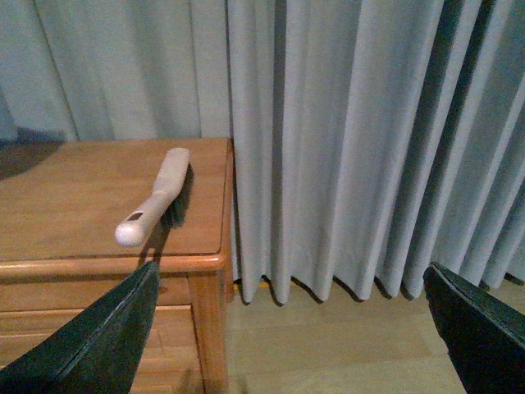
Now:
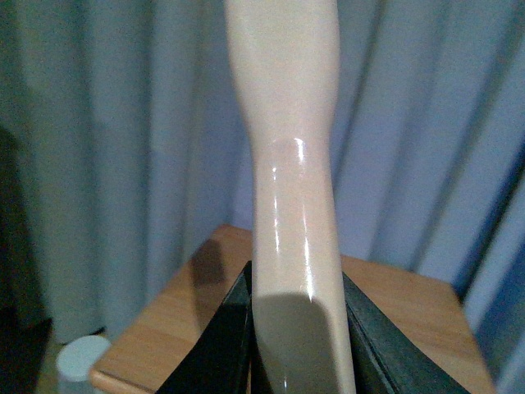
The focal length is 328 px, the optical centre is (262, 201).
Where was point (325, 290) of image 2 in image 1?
moved
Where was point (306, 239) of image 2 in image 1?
moved
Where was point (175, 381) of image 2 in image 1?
on the gripper
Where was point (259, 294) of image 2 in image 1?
moved
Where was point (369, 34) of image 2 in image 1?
out of view
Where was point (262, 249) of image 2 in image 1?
moved
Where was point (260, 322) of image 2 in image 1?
moved
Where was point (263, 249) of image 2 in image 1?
moved
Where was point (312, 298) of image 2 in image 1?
moved
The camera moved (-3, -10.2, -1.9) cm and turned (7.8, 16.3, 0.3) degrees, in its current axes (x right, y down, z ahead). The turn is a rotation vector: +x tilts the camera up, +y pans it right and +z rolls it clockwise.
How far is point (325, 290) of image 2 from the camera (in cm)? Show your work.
Same point in image 1: it moved, so can't triangulate
Depth by eye ≈ 7.6 cm
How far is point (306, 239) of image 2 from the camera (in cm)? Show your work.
Same point in image 1: it moved, so can't triangulate
Depth by eye ≈ 7.9 cm
